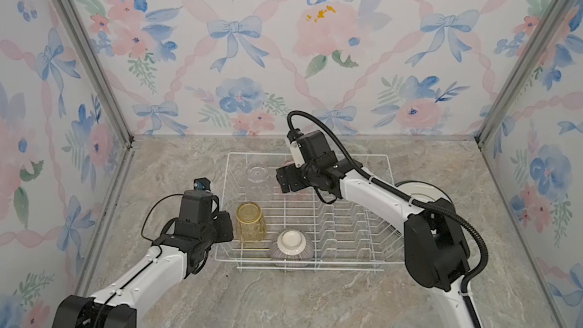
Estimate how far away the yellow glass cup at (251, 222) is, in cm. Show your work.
Physical size ~ 10.2 cm
Edge pixels: (251, 202), (251, 243)
Apparent size = 243 - 202 = 41 px
Focal length ~ 370 px
Distance from the camera = focal length * physical size / apparent size = 370 * 10.2 / 41 = 92.0 cm
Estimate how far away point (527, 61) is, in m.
1.007
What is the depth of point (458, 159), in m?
1.178
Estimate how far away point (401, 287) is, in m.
0.913
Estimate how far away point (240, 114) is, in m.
1.199
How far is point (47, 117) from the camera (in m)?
0.863
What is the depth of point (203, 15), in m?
0.949
